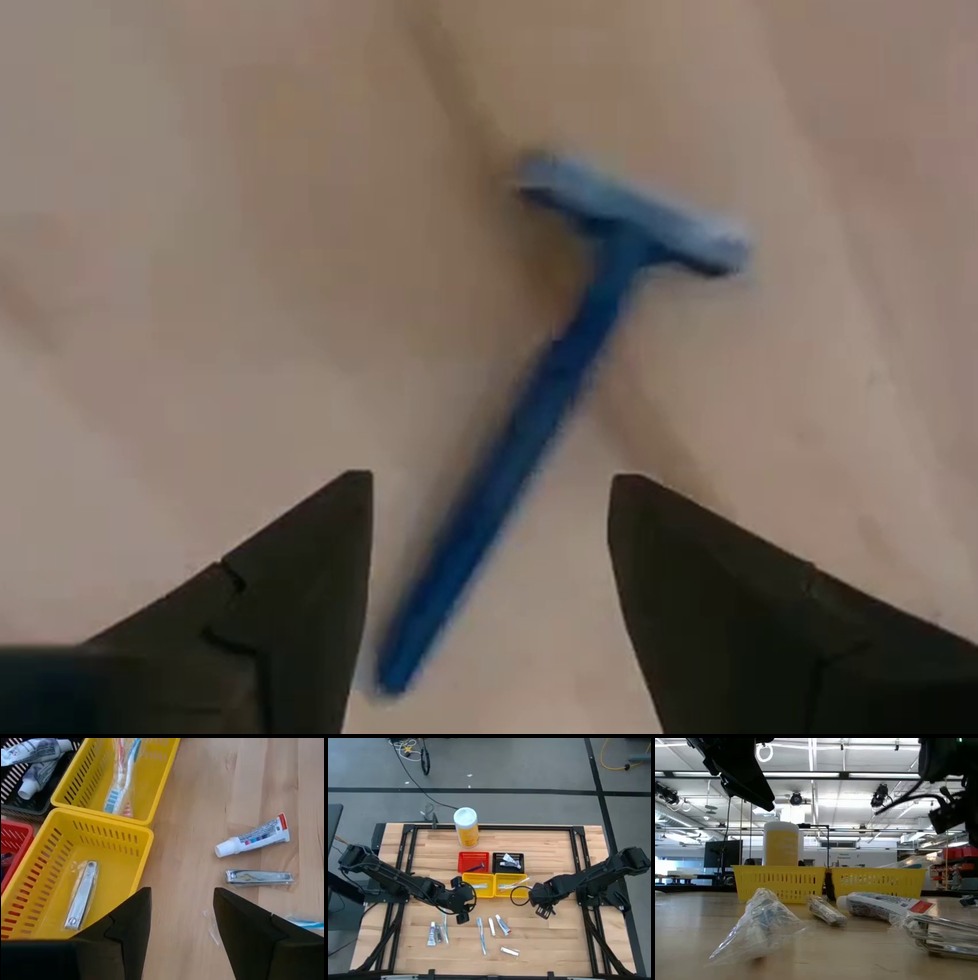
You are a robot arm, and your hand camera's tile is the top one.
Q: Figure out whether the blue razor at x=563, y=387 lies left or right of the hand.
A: right
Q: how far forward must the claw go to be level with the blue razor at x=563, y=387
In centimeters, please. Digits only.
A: 3.4
